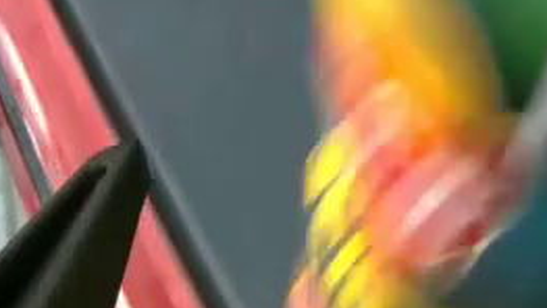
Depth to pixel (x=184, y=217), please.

The camera sees pixel (x=184, y=217) at a depth of 25.6cm.

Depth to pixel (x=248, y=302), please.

The camera sees pixel (x=248, y=302) at a depth of 23.2cm.

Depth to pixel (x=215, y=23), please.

The camera sees pixel (x=215, y=23) at a depth of 32.8cm.

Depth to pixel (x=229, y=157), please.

The camera sees pixel (x=229, y=157) at a depth of 27.6cm.

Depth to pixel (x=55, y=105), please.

The camera sees pixel (x=55, y=105) at a depth of 31.7cm.

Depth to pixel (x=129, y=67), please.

The camera sees pixel (x=129, y=67) at a depth of 30.5cm.

